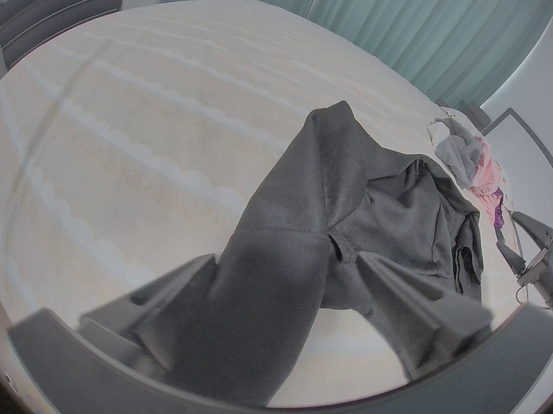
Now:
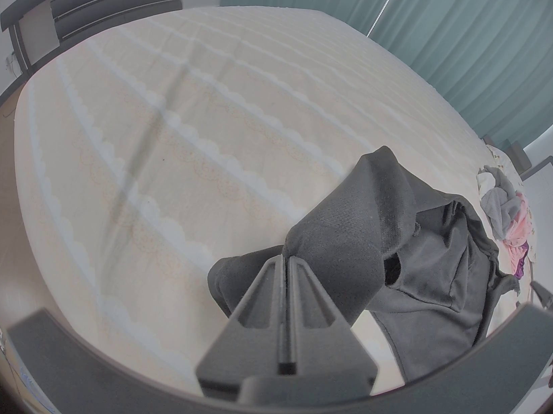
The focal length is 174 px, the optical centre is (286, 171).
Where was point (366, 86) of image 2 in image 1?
[281, 50]
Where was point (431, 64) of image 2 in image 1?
[374, 38]
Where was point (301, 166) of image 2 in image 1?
[170, 118]
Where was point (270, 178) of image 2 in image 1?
[133, 133]
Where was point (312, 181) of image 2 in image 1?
[179, 131]
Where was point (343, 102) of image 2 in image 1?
[244, 62]
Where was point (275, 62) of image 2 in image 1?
[176, 40]
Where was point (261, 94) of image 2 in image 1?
[149, 67]
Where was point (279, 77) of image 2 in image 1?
[174, 51]
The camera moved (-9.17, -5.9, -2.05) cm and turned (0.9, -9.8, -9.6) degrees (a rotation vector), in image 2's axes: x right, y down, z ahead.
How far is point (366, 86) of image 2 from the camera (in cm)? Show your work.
Same point in image 1: (281, 50)
Lens distortion: too large to triangulate
Depth by eye ≈ 35.1 cm
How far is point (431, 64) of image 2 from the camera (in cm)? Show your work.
Same point in image 1: (374, 38)
Lens distortion: too large to triangulate
Depth by eye ≈ 94.1 cm
